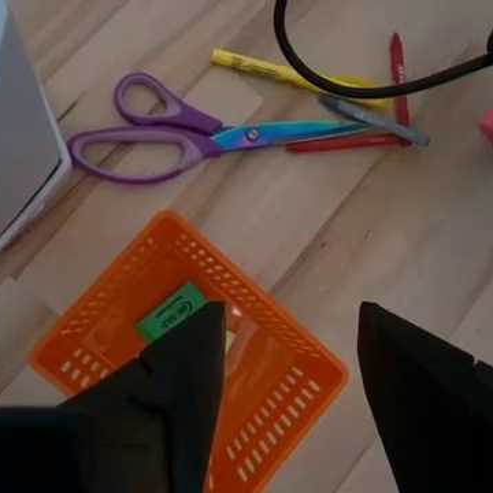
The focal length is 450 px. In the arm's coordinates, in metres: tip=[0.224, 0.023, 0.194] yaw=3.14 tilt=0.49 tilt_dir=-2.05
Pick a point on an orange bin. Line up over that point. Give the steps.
Orange bin: at (274, 399)
Going straight down, the gripper lands at: (202, 302)
Error right in the picture ≈ 0.048 m
Error up in the picture ≈ -0.066 m
Picture right, in the arm's axes = (cos(yaw), sin(yaw)) = (cos(3.14), sin(3.14)) = (-1.000, 0.002)
Picture up, in the arm's axes = (-sin(yaw), cos(yaw)) = (-0.002, -1.000)
Move = error right × picture right + error up × picture up = 0.048 × (-1.000, 0.002) + (-0.066) × (-0.002, -1.000) = (-0.048, 0.066) m
Target = tip + move = (0.224, 0.023) + (-0.048, 0.066) = (0.176, 0.089) m
Length of the move = √((-0.048)² + 0.066²) = 0.082 m
Lined up to begin with (within 0.02 m)? 0.082 ≥ 0.02, so no
